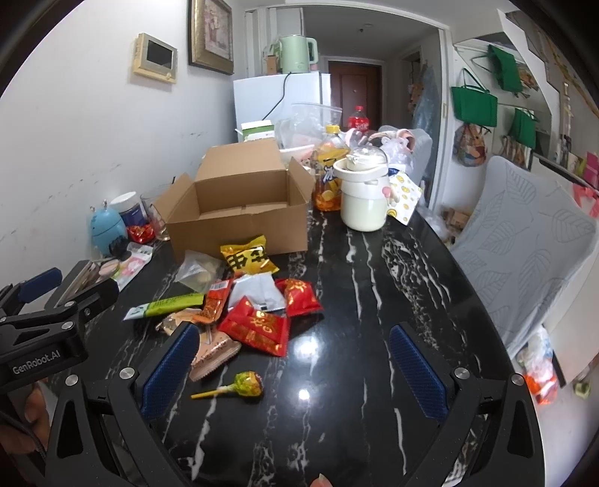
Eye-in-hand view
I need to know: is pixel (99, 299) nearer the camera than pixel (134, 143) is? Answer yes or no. yes
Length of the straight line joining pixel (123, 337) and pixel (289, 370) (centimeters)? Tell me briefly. Straight line: 23.7 cm.
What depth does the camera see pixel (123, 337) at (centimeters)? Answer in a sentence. That's 24.5 cm.
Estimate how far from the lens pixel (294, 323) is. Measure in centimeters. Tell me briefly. About 27.5 cm.
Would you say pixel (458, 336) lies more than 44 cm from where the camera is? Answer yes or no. no
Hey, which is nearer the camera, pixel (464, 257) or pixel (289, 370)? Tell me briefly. Looks like pixel (289, 370).
